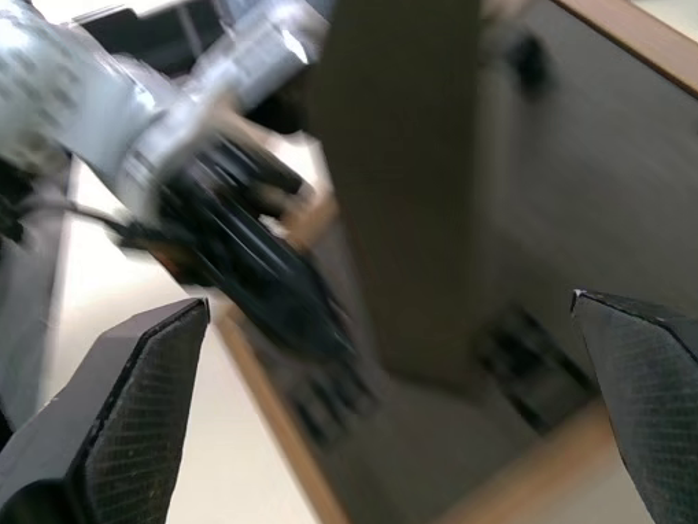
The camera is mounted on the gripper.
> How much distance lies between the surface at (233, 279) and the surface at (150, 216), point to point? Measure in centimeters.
4.7 cm
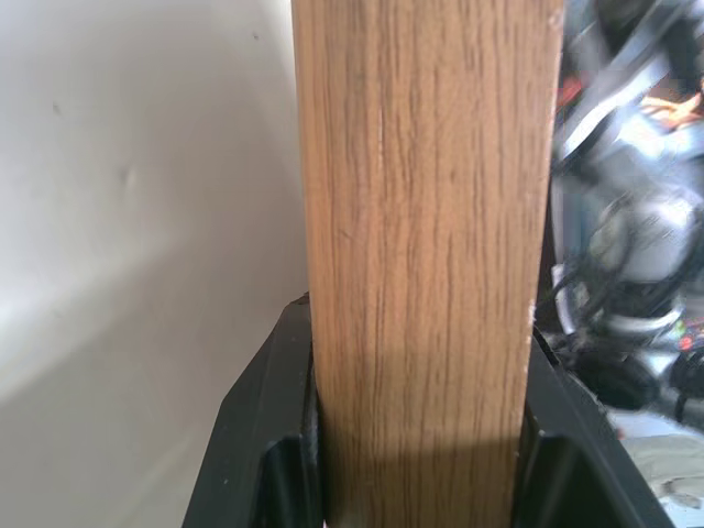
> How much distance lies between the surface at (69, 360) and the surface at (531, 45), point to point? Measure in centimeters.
10.2 cm
